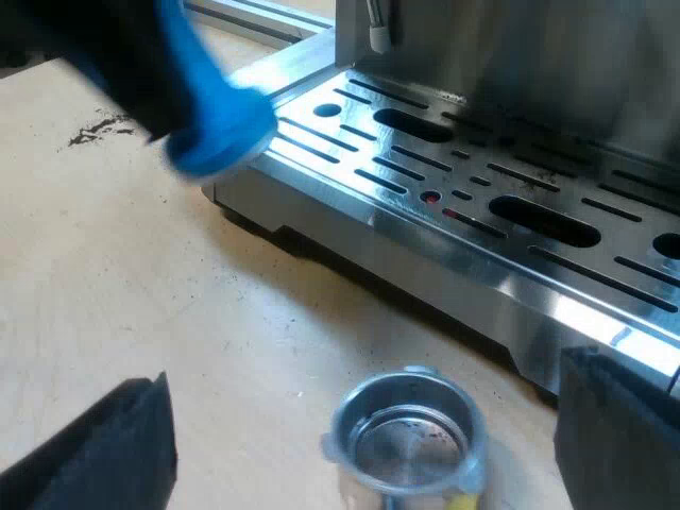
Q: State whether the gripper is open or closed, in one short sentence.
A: The gripper is open.
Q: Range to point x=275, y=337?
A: 34.5 centimeters
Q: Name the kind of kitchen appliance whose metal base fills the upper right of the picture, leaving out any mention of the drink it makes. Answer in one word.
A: Machine
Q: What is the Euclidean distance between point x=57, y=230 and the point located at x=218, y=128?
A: 23.5 centimeters
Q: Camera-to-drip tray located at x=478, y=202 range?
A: 32.7 centimeters
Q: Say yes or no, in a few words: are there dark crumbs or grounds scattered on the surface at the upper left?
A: Yes, there are some.
